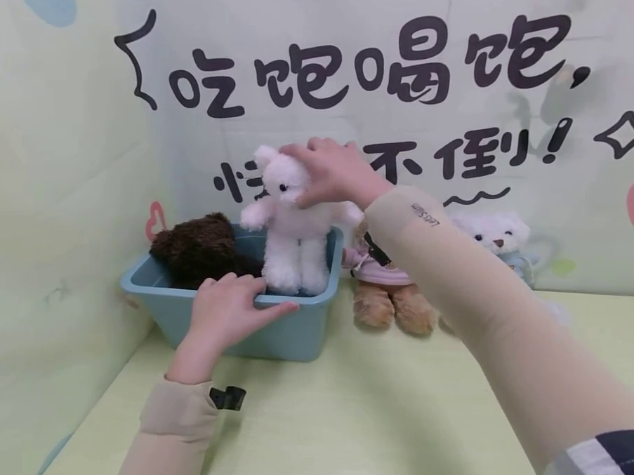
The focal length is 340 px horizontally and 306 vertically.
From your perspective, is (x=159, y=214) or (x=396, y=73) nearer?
(x=396, y=73)

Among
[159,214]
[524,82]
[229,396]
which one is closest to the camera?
[229,396]

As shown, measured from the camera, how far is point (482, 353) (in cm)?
26.3

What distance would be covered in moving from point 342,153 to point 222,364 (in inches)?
16.77

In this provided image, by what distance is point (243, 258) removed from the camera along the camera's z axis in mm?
666

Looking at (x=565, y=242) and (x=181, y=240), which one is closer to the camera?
(x=181, y=240)

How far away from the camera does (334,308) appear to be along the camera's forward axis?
2.228 ft

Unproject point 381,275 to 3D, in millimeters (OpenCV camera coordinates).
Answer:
(121, 77, 633)

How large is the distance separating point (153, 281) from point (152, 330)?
0.508 ft

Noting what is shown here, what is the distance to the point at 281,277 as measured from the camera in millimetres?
550

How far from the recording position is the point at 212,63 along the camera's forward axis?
514 millimetres

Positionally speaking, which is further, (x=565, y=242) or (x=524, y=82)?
(x=565, y=242)

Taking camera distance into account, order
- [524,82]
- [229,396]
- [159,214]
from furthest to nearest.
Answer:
[159,214] → [524,82] → [229,396]

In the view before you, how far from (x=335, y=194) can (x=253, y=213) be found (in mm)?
152

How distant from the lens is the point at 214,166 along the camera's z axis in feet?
2.05

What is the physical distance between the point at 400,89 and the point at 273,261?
37.4cm

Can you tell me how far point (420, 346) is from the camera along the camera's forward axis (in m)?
0.59

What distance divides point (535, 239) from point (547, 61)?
34.8 cm

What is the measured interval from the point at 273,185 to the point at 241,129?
0.18m

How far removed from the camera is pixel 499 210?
0.64 meters

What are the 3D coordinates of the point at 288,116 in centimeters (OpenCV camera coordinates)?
(-4.9, -23.2, 57.6)

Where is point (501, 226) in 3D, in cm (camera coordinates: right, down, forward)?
(33.4, -2.3, 61.0)

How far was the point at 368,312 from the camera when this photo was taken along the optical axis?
0.59 m
